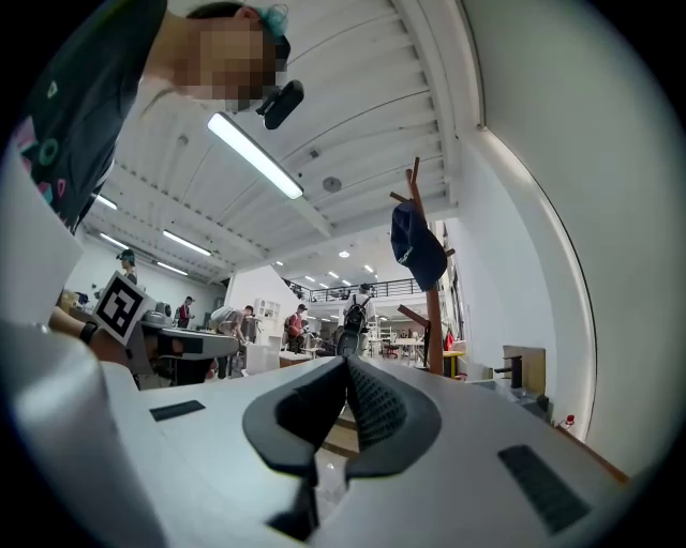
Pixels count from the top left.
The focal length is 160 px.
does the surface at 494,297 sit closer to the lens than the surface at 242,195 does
yep

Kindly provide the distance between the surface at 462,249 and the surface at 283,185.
roughly 2.71 meters

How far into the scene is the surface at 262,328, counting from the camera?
4.71 meters or so.

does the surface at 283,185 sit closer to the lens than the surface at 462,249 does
yep

